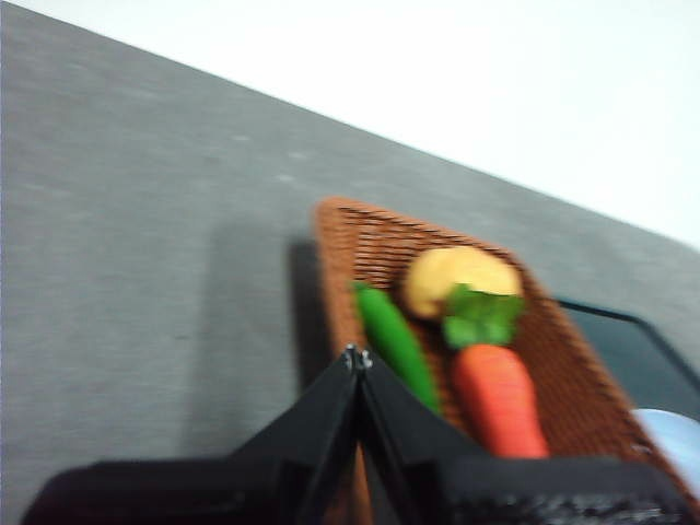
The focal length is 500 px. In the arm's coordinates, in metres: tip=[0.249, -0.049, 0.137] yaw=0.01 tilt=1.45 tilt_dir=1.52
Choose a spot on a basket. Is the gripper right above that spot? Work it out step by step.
Basket: pixel (361, 246)
Going straight down, the gripper lands: below the image
Error right in the image ≈ 0.038 m
Error up in the image ≈ 0.245 m
Image right, in the arm's axes = (cos(yaw), sin(yaw)) = (cos(0.01), sin(0.01)) = (1.000, 0.010)
Image up, in the arm's axes = (-sin(yaw), cos(yaw)) = (-0.010, 1.000)
Move = error right × image right + error up × image up = 0.038 × (1.000, 0.010) + 0.245 × (-0.010, 1.000) = (0.036, 0.245) m
New position = tip + move = (0.249, -0.049) + (0.036, 0.245) = (0.285, 0.196) m
Distance to move = √(0.036² + 0.245²) = 0.248 m
Lined up (within 0.02 m)? 0.248 ≥ 0.02, so no
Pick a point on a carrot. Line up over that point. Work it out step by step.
Carrot: pixel (498, 398)
Going straight down, the gripper lands: below the image
Error right in the image ≈ 0.124 m
Error up in the image ≈ 0.115 m
Image right, in the arm's axes = (cos(yaw), sin(yaw)) = (cos(0.01), sin(0.01)) = (1.000, 0.010)
Image up, in the arm's axes = (-sin(yaw), cos(yaw)) = (-0.010, 1.000)
Move = error right × image right + error up × image up = 0.124 × (1.000, 0.010) + 0.115 × (-0.010, 1.000) = (0.123, 0.116) m
New position = tip + move = (0.249, -0.049) + (0.123, 0.116) = (0.372, 0.067) m
Distance to move = √(0.123² + 0.116²) = 0.169 m
Already lined up (within 0.02 m)? 0.169 ≥ 0.02, so no
